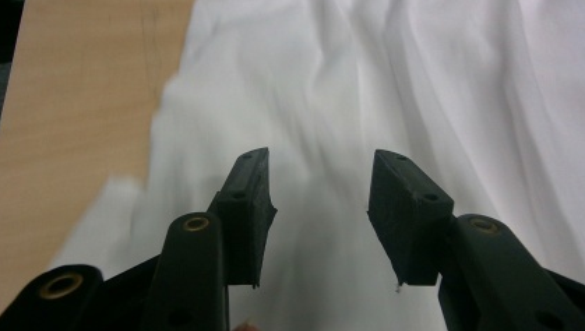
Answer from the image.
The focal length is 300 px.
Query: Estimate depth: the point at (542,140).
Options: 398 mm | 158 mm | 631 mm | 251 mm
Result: 158 mm
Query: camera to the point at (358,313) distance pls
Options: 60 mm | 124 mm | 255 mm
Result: 124 mm
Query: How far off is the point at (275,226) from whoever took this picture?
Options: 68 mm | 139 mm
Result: 139 mm
